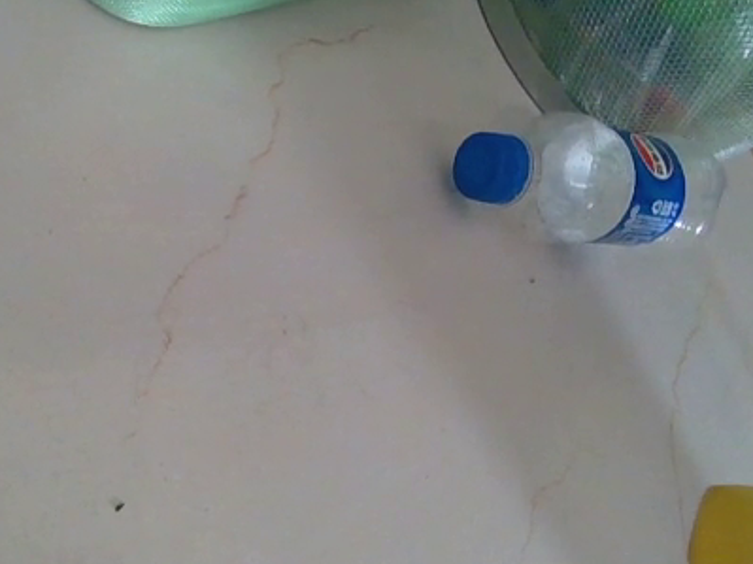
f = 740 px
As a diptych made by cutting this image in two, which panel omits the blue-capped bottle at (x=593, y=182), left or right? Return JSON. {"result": "left"}
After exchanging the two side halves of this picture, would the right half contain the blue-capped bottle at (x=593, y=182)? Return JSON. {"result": "no"}
